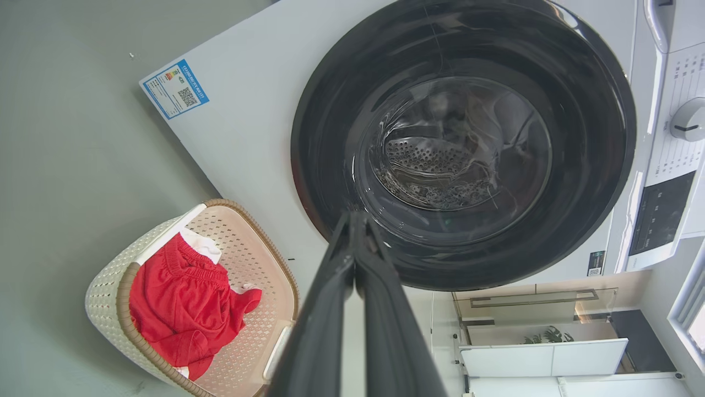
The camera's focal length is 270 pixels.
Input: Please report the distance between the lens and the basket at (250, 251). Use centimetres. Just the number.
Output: 49.4
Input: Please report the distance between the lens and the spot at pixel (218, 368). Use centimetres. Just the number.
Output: 46.8
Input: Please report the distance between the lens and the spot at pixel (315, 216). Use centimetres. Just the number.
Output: 48.2
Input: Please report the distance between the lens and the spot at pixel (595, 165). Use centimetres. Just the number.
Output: 34.9
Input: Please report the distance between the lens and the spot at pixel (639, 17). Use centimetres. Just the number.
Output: 27.6
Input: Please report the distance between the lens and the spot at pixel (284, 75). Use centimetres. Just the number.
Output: 39.1
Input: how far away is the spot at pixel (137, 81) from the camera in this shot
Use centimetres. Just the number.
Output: 47.1
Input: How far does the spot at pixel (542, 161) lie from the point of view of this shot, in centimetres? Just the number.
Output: 39.0
